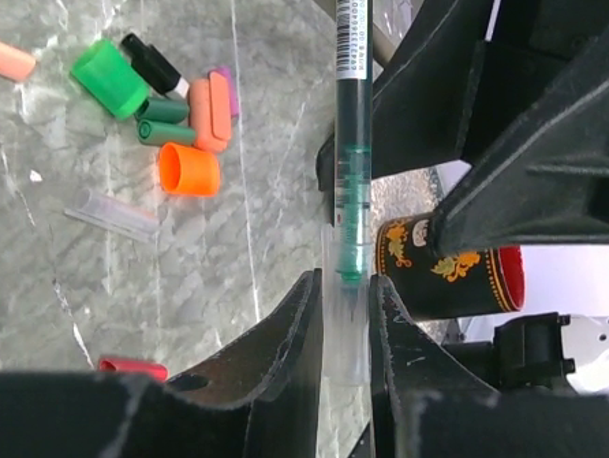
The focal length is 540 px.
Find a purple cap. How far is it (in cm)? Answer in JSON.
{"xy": [219, 69], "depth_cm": 34.5}
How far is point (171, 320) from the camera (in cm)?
27.6
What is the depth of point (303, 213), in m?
0.410
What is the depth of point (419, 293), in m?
0.472
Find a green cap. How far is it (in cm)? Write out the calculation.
Location: (101, 69)
Edges: (95, 96), (128, 63)
Size in the image = sqrt((128 - 95)**2 + (96 - 63)**2) = 47 px
Physical size ~ 2.3 cm
Distance from the camera = focal length * physical size / size in the image = 540 * 2.3 / 47 = 26.4 cm
